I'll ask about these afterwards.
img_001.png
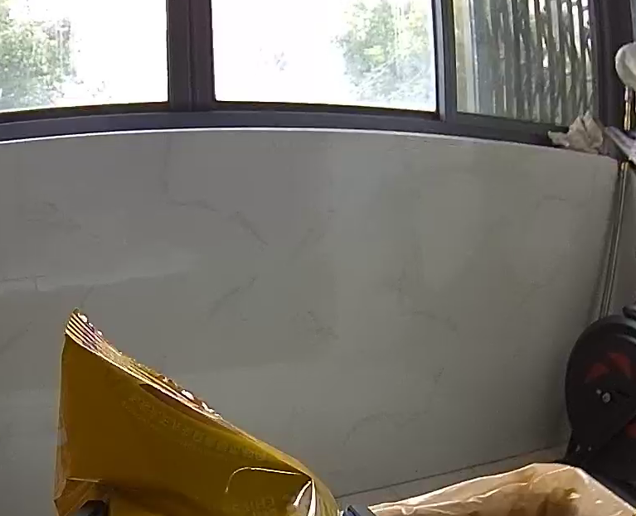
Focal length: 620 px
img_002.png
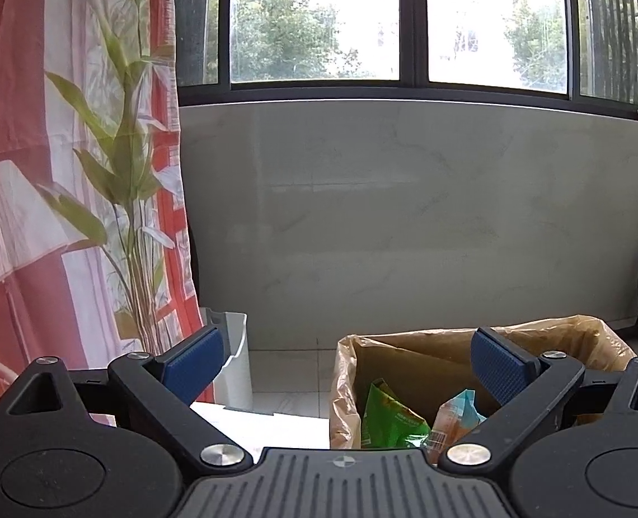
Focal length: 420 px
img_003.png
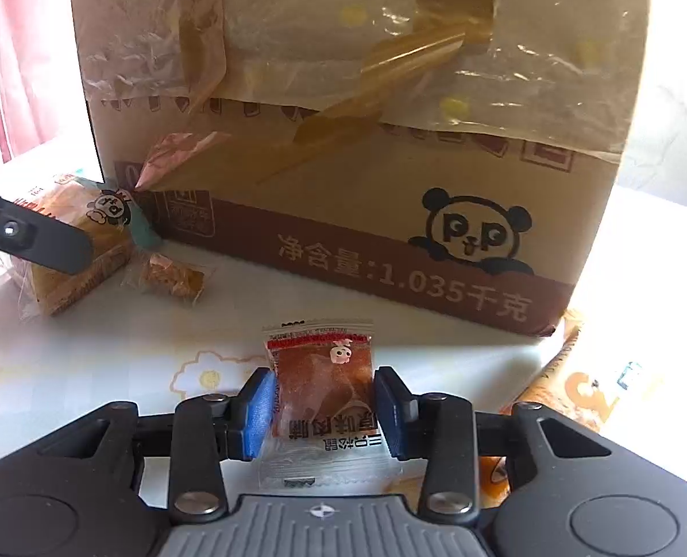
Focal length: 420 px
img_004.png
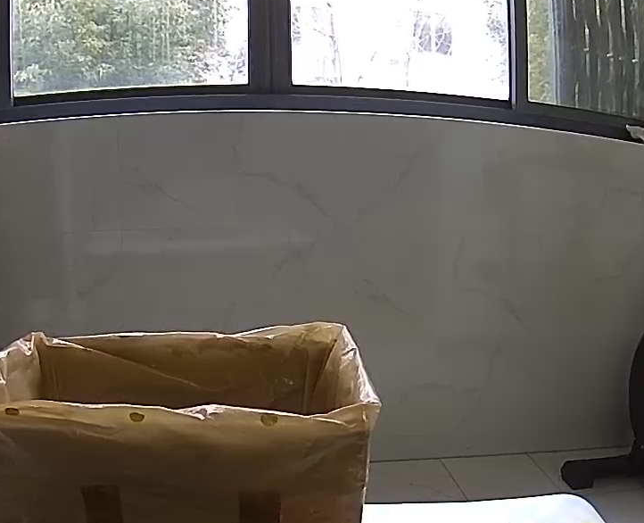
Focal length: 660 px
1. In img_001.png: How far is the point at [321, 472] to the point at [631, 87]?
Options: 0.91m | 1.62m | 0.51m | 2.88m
1.62m
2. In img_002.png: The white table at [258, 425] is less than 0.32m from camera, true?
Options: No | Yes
No
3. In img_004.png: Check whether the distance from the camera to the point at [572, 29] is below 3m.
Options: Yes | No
Yes
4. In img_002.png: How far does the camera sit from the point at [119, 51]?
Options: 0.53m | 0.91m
0.53m
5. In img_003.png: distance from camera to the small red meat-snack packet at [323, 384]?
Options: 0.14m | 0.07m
0.14m
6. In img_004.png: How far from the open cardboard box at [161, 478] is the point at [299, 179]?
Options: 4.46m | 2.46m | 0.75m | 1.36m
1.36m
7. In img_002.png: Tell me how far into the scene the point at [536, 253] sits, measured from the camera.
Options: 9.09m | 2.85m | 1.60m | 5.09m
1.60m
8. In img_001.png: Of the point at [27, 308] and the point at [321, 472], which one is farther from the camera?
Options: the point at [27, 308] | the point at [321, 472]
the point at [321, 472]
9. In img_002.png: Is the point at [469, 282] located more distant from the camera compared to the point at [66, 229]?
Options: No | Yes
Yes
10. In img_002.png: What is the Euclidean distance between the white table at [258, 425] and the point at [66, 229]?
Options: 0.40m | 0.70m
0.40m
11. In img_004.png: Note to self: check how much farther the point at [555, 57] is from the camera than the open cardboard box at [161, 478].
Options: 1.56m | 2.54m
1.56m
